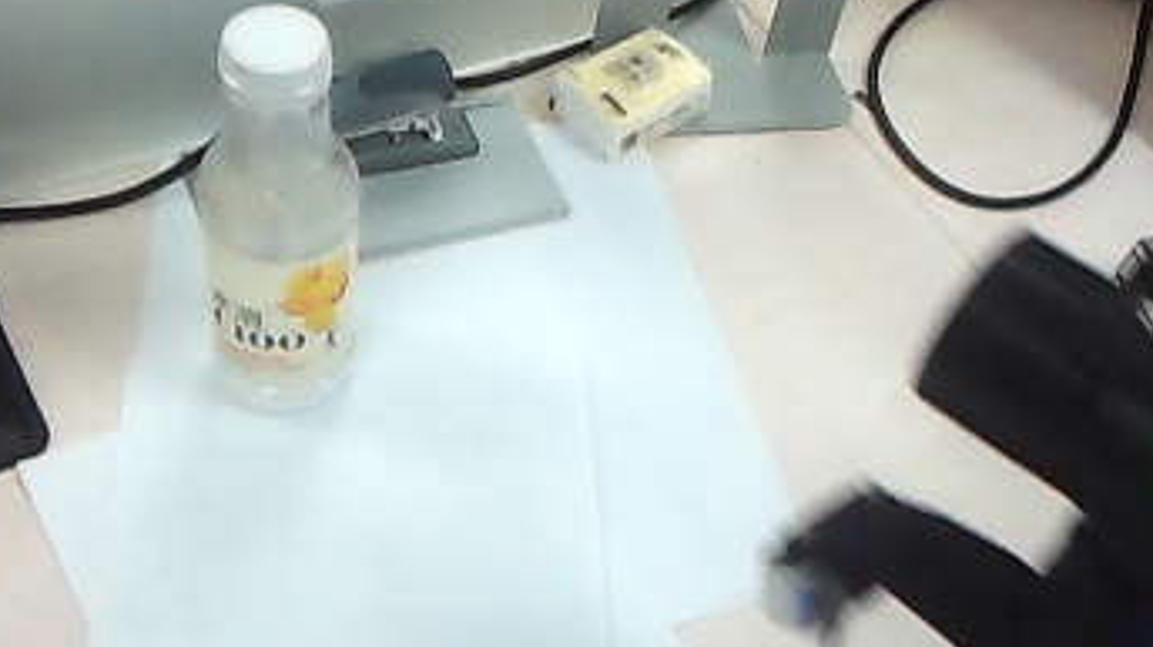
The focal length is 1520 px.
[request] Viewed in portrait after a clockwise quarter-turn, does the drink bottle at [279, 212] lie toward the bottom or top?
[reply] top
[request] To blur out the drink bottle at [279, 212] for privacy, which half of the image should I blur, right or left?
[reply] left
